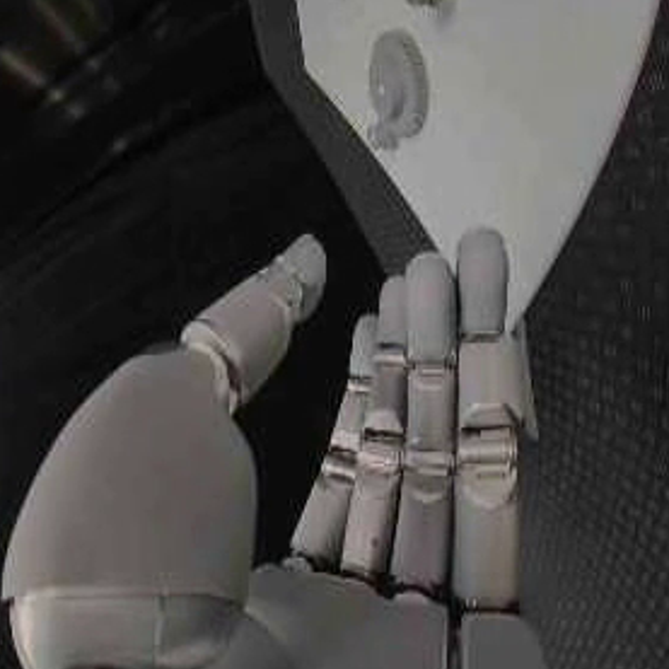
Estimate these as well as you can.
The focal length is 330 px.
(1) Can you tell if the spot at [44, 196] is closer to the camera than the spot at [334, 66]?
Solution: no
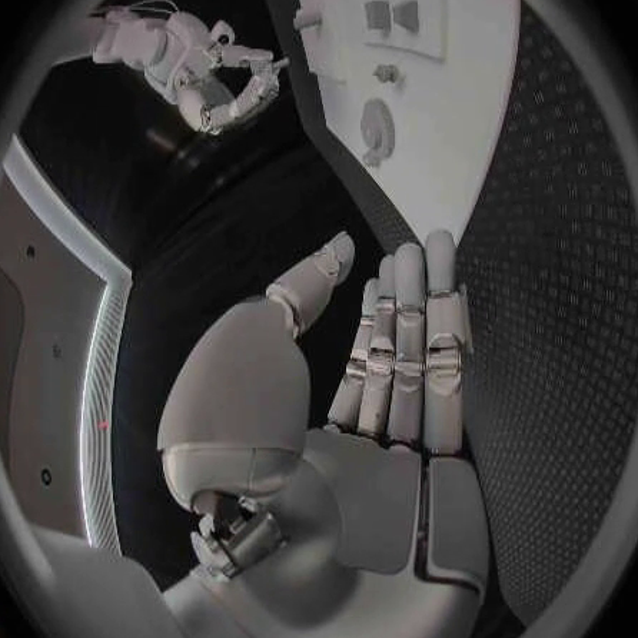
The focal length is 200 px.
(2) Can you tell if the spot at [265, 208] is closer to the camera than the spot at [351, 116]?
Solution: no
